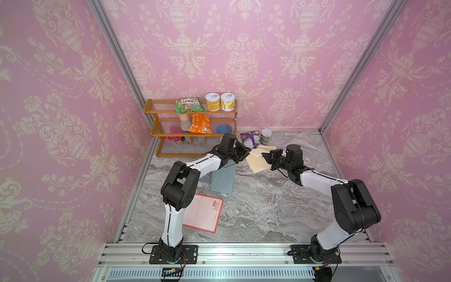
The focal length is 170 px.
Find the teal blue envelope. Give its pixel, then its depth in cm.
(222, 180), 97.7 cm
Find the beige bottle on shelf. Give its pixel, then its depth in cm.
(185, 123), 98.6 cm
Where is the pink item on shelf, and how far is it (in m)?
(173, 129), 1.053 m
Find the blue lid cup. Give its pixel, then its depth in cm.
(224, 128), 107.8 cm
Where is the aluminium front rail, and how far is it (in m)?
(272, 255), 0.769 m
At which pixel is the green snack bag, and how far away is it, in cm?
(182, 106), 88.3 cm
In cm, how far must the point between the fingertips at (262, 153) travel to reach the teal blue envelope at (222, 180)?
26.7
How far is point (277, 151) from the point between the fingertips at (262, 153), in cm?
10.7
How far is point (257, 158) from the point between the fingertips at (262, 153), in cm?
14.9
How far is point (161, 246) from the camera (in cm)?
65.9
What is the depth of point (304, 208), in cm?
88.5
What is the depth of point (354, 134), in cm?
96.1
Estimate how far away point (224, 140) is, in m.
0.773
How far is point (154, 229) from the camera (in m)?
0.827
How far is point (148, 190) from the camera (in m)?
0.949
